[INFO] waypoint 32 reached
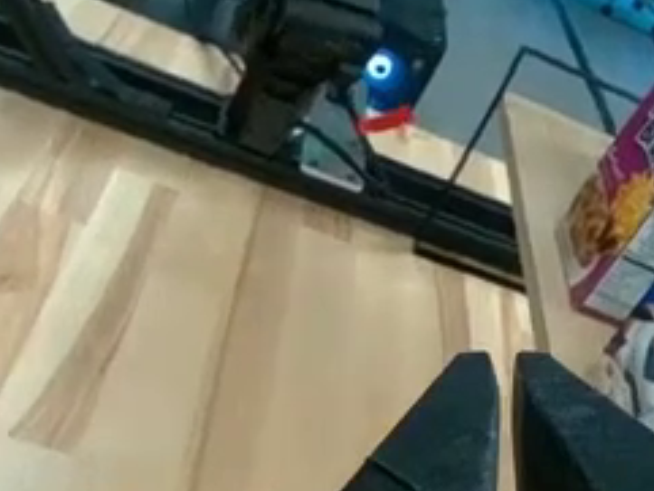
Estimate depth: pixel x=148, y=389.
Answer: 47.6 cm
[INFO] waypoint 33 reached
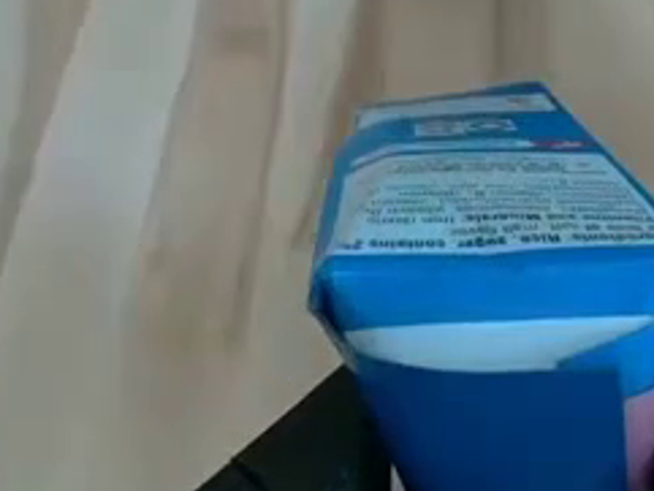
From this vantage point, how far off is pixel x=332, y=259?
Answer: 8.3 cm
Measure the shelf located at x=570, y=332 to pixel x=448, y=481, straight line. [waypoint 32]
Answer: 33.9 cm
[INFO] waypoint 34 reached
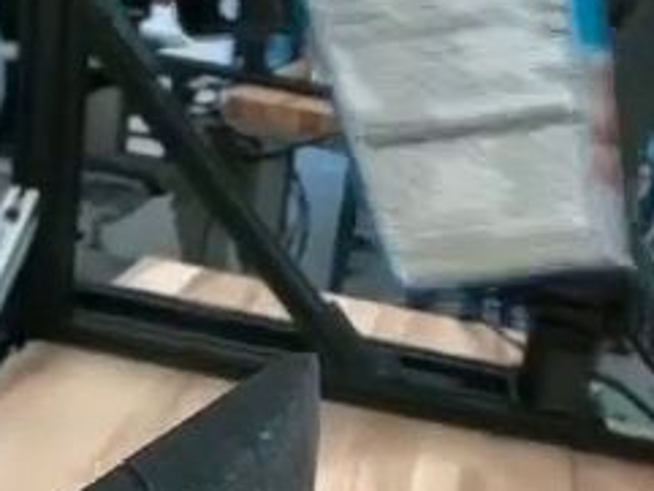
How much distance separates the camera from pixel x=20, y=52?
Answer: 57.6 cm
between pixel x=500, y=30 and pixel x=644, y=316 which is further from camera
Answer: Pixel x=644, y=316
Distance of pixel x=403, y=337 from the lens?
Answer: 70.4 cm
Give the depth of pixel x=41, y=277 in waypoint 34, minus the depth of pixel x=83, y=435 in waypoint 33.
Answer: 31.5 cm
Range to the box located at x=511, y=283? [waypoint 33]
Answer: 7.7 cm
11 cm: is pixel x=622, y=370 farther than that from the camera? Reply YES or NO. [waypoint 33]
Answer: NO
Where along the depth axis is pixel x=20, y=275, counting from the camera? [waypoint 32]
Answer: 50.8 cm
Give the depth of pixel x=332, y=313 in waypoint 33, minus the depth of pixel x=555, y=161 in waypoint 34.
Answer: -9.1 cm
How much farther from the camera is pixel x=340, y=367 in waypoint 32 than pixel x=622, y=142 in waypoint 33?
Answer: 13.6 cm
